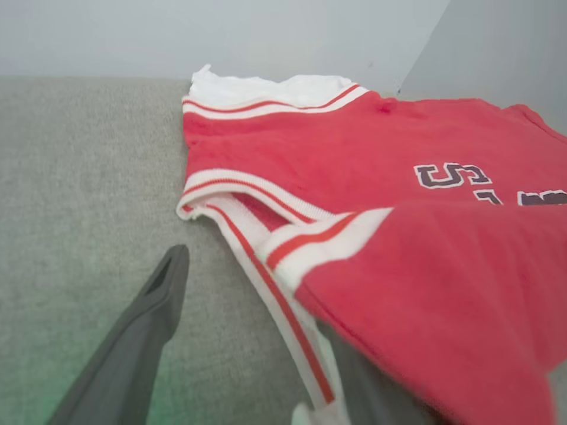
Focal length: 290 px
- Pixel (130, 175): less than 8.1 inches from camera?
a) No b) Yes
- b
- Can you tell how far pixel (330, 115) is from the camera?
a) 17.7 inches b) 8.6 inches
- b
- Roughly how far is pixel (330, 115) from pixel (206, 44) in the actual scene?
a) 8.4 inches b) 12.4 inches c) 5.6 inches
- b
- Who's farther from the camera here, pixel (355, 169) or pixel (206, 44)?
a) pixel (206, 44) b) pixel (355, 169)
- a
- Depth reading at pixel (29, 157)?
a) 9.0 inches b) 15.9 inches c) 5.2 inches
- c
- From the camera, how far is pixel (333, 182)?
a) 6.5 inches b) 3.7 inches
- a
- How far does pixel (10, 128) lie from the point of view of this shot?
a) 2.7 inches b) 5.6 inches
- b
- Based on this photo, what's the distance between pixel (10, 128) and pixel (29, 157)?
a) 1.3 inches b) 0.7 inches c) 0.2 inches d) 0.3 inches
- a
